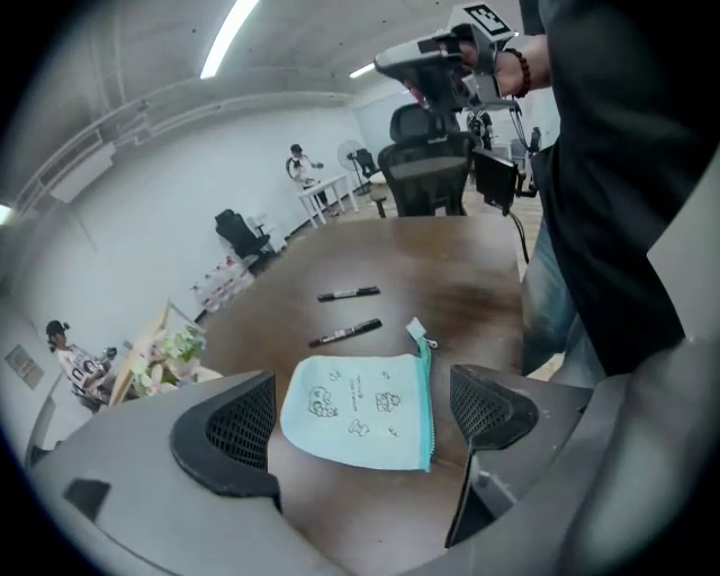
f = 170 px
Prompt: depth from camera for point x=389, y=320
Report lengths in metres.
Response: 0.30 m

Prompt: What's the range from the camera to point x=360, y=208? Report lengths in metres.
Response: 3.38 m

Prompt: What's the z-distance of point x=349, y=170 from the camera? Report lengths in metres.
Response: 3.94 m

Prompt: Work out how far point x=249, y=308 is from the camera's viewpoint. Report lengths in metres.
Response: 0.47 m

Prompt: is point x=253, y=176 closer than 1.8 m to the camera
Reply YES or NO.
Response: NO

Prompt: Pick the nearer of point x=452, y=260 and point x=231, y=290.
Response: Point x=452, y=260

